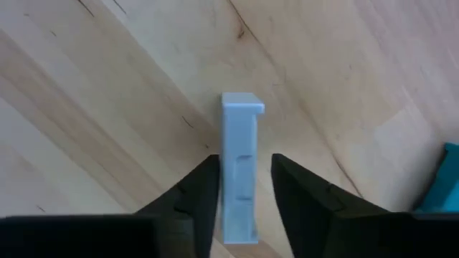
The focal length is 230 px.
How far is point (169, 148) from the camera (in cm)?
13.0
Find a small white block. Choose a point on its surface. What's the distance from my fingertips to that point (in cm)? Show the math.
Where the fingertips would meet: at (252, 168), depth ≈ 10.9 cm
Small white block: at (240, 143), depth ≈ 9.5 cm
Ahead = object depth - fingertip depth = 9.5 - 10.9 = -1.4 cm
Right of the fingertips ≈ -0.6 cm
Down from the fingertips ≈ -1.2 cm
Total distance = √(ahead² + right² + down²) = √((-1.4)² + (-0.6)² + (-1.2)²) = 1.9 cm
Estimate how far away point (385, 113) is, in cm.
12.6
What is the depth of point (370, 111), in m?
0.126
